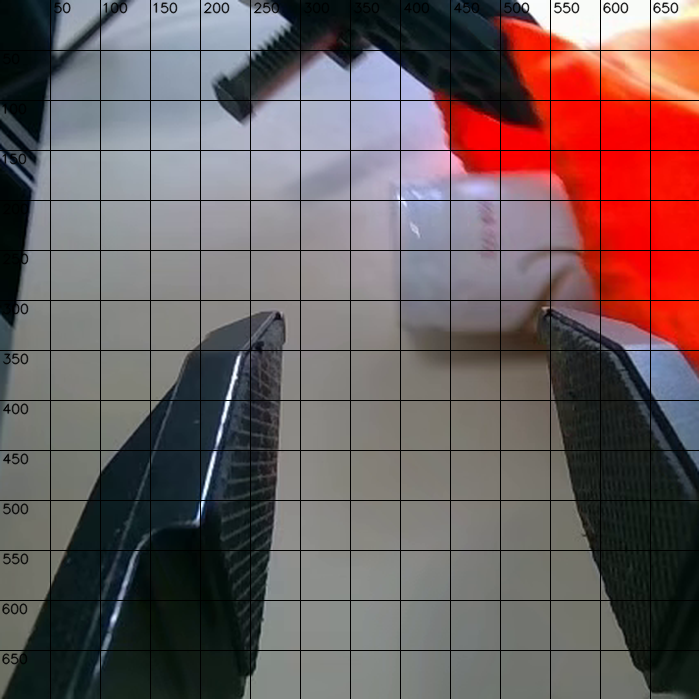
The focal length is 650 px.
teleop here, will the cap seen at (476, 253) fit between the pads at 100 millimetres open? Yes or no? Yes.
